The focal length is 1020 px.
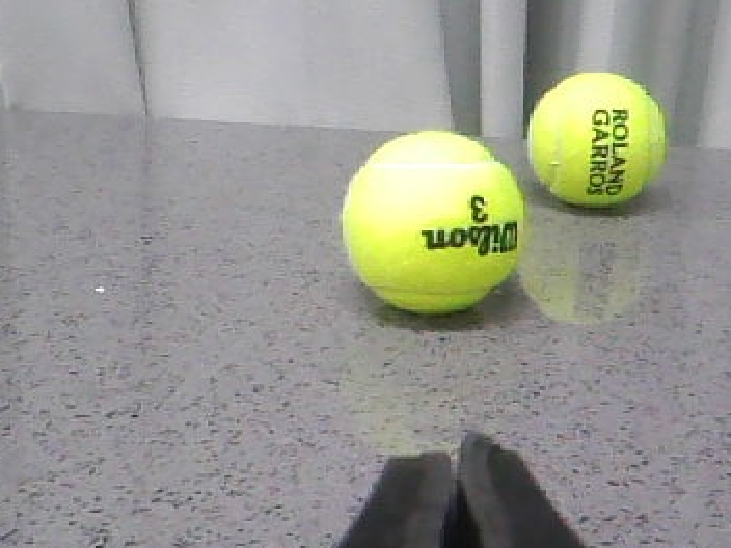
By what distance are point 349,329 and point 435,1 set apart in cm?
31.2

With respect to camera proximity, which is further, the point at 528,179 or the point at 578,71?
the point at 578,71

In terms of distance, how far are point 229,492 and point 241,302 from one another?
5.07 inches

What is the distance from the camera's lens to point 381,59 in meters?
0.637

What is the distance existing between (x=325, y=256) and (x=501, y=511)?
0.345 m

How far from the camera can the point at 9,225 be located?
48.2 centimetres

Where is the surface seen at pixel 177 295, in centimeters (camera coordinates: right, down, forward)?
(-7.3, 0.9, 40.5)

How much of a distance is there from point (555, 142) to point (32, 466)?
0.957ft

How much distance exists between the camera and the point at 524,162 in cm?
59.2

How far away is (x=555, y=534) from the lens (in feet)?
0.314

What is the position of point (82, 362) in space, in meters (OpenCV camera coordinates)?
(-0.095, 0.030, 0.353)

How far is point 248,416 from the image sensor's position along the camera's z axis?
31.8cm

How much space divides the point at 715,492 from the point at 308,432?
0.392 feet

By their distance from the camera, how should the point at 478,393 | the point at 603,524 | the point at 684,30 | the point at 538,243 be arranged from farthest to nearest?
the point at 684,30
the point at 538,243
the point at 478,393
the point at 603,524

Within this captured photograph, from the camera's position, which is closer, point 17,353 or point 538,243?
point 17,353

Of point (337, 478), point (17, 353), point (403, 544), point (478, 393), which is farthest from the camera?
point (17, 353)

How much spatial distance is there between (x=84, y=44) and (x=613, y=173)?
357 millimetres

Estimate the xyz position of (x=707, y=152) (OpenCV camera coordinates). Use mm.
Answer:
(212, -75, 618)

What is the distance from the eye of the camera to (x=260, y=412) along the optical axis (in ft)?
1.053

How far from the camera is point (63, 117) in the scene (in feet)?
2.214

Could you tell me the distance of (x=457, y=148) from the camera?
0.367 meters

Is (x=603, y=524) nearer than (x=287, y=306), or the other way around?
(x=603, y=524)

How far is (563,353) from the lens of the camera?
1.173 ft
